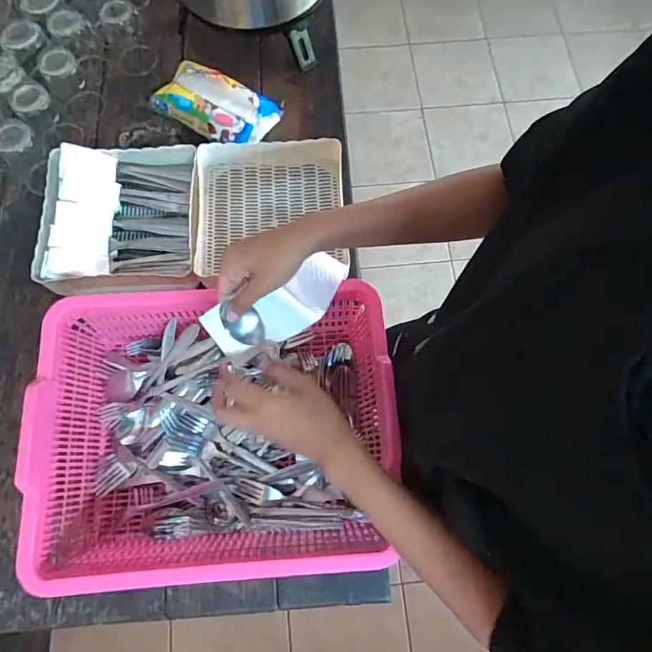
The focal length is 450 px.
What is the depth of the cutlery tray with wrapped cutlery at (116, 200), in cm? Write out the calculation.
Endpoints: (40, 219), (189, 219)
Physical span ~ 21.7 cm
Span in the image = 189 - 40 = 149 px
Depth = focal length * physical span / span in the image = 450 * 21.7 / 149 = 65.5 cm
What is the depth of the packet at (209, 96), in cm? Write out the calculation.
Endpoints: (170, 82), (266, 134)
Physical span ~ 17.6 cm
Span in the image = sqrt((266 - 170)**2 + (134 - 82)**2) = 109 px
Depth = focal length * physical span / span in the image = 450 * 17.6 / 109 = 72.7 cm
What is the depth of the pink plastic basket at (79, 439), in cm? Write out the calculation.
Endpoints: (18, 439), (397, 439)
Physical span ~ 45.5 cm
Span in the image = 397 - 18 = 379 px
Depth = focal length * physical span / span in the image = 450 * 45.5 / 379 = 54.0 cm
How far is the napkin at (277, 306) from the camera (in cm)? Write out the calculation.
Endpoints: (213, 341), (348, 270)
Physical span ~ 17.0 cm
Span in the image = sqrt((348 - 213)**2 + (341 - 270)**2) = 153 px
Depth = focal length * physical span / span in the image = 450 * 17.0 / 153 = 50.0 cm
